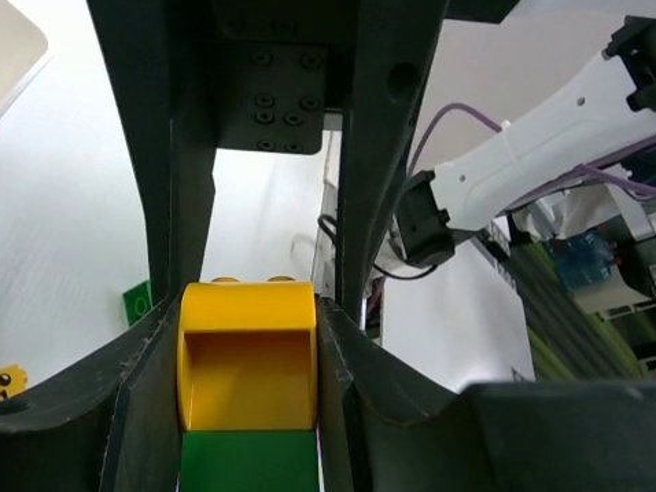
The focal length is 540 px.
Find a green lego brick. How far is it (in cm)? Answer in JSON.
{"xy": [249, 483], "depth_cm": 11.7}
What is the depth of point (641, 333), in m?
5.379
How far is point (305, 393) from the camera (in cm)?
12.4
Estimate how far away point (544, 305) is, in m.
4.169
